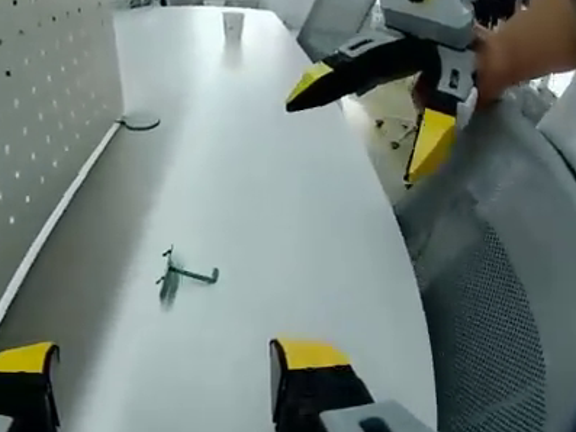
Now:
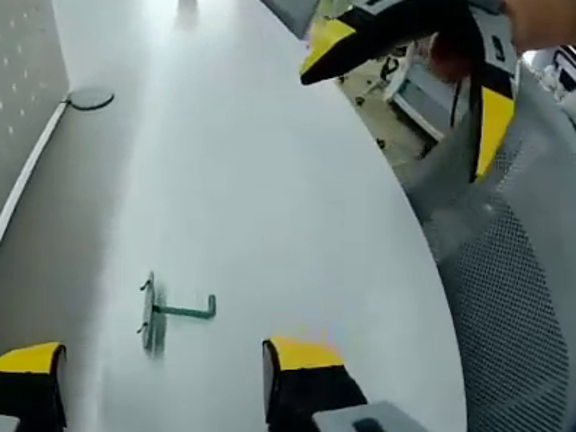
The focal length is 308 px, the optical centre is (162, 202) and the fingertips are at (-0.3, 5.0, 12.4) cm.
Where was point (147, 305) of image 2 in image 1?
[166, 264]
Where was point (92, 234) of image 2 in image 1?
[128, 232]
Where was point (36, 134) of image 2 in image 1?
[94, 144]
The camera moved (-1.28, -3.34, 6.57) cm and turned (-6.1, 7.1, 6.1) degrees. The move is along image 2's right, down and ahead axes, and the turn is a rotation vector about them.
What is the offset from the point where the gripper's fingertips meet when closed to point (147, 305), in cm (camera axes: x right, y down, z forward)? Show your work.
In image 1: (166, 264)
Lens distortion: small
With the camera's turn undone = (166, 264) rotated by (6.1, -7.1, -6.1) degrees = (133, 232)
Disparity in y = 232 − 305 = -73 px
Pixels from centre = 232 − 202 = 30 px
Depth = (focal length × move down − pixels from centre × move ahead) / disparity = (308 × (-3.34) − 30 × 6.57) / (-73) = (-1028.72 − 197.1) / (-73) = -1225.82 / (-73) = 16.8 cm
Right of the camera ≈ -0.9 cm
Down from the camera ≈ 5.9 cm
From the fingertips = (right, down, depth) − fingertips = (-0.9, 5.9, 16.8) − (-0.3, 5.0, 12.4) = (-0.6, 0.9, 4.4) cm
Between the fingers? no
